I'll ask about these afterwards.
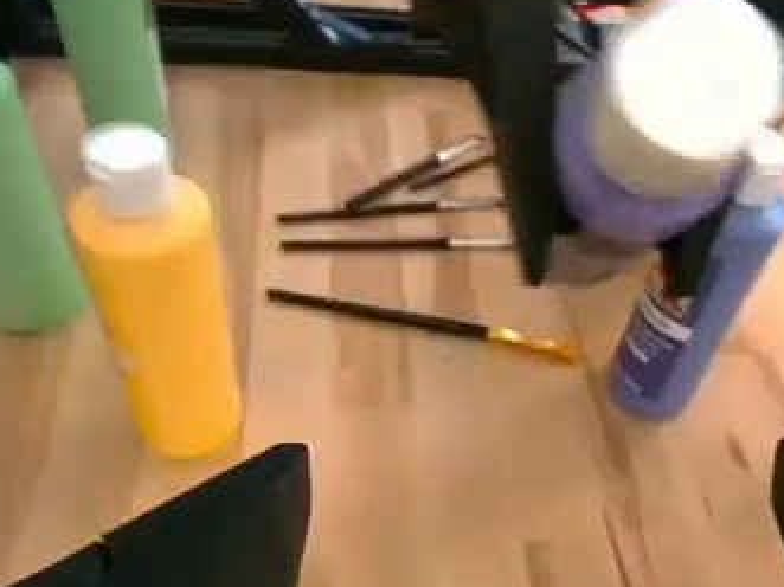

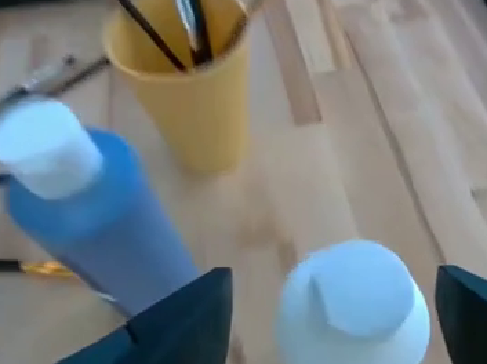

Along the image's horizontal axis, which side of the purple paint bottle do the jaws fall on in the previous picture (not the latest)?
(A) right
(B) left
B

